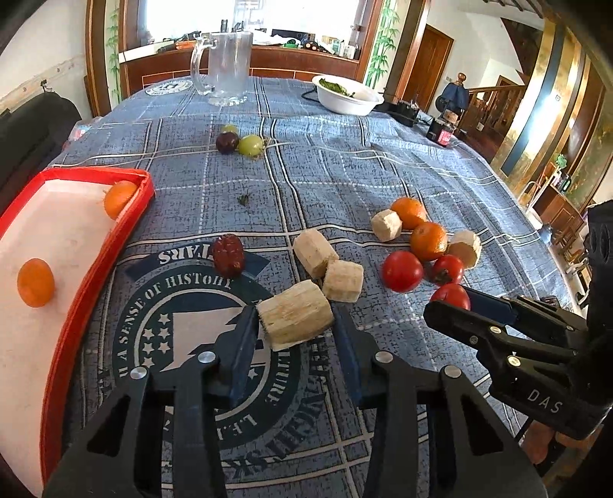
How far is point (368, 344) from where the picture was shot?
0.283ft

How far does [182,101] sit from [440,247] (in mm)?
500

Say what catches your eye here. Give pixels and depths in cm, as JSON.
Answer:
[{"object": "wooden counter", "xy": [281, 63], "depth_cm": 83.4}]

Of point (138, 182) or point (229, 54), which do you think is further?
point (229, 54)

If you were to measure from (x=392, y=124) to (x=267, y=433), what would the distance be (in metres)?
0.499

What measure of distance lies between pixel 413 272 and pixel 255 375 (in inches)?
4.95

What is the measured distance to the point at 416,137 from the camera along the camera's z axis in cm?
42.0

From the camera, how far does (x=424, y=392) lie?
0.200 ft

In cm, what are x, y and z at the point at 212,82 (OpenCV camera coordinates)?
(-15.0, -30.8, 33.2)

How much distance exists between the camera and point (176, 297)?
13.8 centimetres

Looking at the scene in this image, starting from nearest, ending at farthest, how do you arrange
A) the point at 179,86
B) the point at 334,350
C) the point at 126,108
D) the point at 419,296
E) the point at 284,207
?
the point at 334,350, the point at 419,296, the point at 284,207, the point at 126,108, the point at 179,86

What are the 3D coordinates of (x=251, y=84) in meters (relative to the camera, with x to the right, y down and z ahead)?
(-0.108, -0.420, 0.478)

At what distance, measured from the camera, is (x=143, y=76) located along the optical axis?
0.758 metres

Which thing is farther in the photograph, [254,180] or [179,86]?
[179,86]

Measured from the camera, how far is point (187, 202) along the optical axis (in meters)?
0.195

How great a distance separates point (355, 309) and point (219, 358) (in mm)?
104

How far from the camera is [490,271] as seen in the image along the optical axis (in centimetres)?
20.4

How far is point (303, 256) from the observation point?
15.9cm
